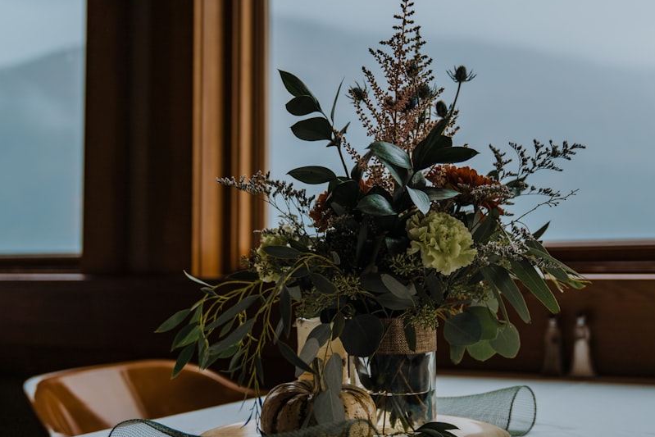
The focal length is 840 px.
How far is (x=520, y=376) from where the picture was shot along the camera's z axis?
2.02 m

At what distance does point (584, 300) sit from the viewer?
2.04m

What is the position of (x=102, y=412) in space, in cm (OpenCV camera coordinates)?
(-52, 45, 194)

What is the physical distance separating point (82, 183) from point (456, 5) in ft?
4.64

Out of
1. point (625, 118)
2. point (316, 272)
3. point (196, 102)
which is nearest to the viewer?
point (316, 272)

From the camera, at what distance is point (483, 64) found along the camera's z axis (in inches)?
97.3

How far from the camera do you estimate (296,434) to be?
36.0 inches

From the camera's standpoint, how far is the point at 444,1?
2.55m

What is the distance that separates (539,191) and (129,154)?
197 centimetres

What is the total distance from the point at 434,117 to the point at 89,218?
5.71 ft

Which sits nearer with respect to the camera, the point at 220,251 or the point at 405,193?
the point at 405,193

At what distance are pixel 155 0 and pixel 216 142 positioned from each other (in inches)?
20.1

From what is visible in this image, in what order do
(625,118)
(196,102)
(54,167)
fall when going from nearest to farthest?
(625,118) < (196,102) < (54,167)

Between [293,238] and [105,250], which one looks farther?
[105,250]

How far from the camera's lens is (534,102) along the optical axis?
2384mm

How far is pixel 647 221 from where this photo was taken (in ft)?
7.24

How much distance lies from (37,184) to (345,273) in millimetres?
2596

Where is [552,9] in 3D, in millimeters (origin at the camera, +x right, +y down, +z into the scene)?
(641, -597, 2372)

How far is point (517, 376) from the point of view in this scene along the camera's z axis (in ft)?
6.64

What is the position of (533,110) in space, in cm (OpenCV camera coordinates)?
(59, -31, 238)

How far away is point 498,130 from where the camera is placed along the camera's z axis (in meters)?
2.43

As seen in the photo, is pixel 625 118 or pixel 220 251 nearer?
pixel 625 118

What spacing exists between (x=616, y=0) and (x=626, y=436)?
4.77ft
